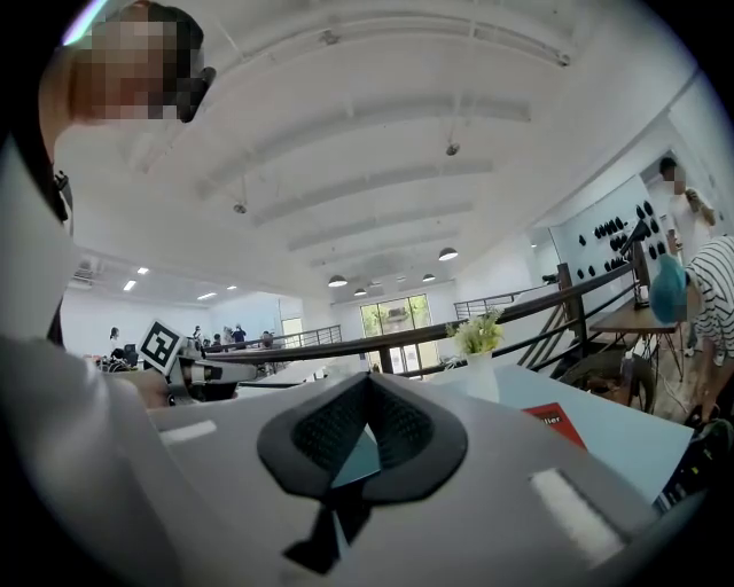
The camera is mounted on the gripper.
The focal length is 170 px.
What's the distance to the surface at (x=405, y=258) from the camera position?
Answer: 22 ft.
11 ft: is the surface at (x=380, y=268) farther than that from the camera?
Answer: Yes.
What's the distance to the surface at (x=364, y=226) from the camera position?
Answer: 15 ft.
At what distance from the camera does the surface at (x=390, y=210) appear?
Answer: 14 ft.
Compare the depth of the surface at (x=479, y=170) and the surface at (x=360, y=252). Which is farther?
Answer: The surface at (x=360, y=252).
